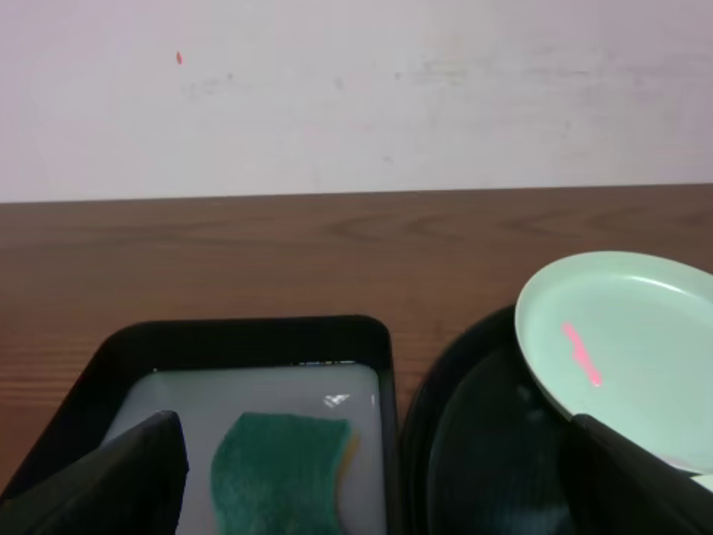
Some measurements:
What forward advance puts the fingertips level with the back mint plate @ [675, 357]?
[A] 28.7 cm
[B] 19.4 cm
[B] 19.4 cm
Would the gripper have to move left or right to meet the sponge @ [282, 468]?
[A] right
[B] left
[B] left
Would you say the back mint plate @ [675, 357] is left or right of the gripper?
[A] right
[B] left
[A] right
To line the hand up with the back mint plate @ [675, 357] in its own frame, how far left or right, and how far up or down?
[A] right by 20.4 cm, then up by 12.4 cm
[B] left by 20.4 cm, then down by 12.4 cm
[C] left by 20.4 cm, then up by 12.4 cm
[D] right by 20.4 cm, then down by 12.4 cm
[D] right by 20.4 cm, then down by 12.4 cm
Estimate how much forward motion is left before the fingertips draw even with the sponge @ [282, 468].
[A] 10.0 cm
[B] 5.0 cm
[A] 10.0 cm
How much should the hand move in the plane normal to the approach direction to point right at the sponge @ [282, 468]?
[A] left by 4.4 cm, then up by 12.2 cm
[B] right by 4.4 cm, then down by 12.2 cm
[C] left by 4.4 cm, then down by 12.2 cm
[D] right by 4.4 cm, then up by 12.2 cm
[C] left by 4.4 cm, then down by 12.2 cm
